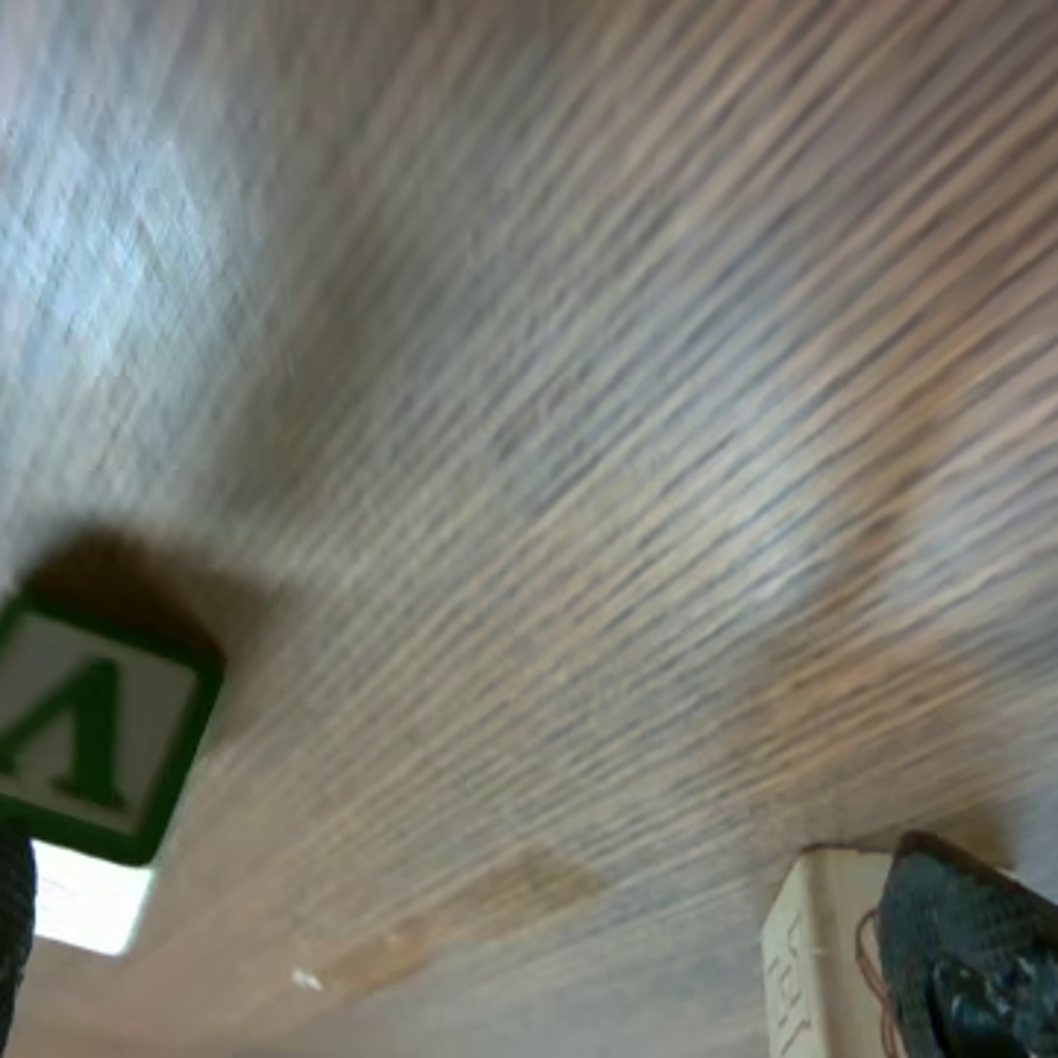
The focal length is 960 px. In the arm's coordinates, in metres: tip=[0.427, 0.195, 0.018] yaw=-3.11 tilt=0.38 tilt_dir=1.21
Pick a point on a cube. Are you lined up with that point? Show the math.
Cube: at (60, 745)
Where the gripper would land: (494, 654)
Gap right in the image ~ -0.049 m
Gap up in the image ~ -0.005 m
Image right, in the arm's axes = (cos(yaw), sin(yaw)) = (cos(-3.11), sin(-3.11)) = (-1.000, -0.032)
Image up, in the arm's axes = (-sin(yaw), cos(yaw)) = (0.032, -1.000)
Move = gap right * image right + gap up * image up = -0.049 * (-1.000, -0.032) + (-0.005) * (0.032, -1.000) = (0.049, 0.007) m
Goal = tip + move = (0.427, 0.195) + (0.049, 0.007) = (0.476, 0.202) m
Length of the move = sqrt(0.049**2 + 0.007**2) = 0.049 m
Lined up (within 0.02 m)? 0.049 >= 0.02, so no
